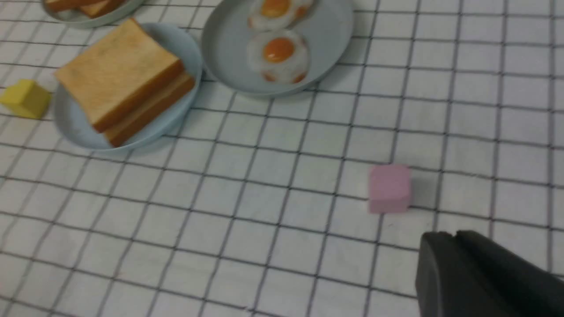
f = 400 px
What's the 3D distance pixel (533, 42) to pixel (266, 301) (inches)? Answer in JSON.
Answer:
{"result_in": 15.3}
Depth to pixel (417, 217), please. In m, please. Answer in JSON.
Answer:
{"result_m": 0.374}
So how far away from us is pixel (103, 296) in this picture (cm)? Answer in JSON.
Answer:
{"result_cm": 38.4}
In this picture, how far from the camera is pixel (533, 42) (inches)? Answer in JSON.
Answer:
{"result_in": 17.0}
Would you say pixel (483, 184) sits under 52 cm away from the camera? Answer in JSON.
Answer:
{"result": true}
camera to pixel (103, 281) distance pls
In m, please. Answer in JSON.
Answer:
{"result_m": 0.391}
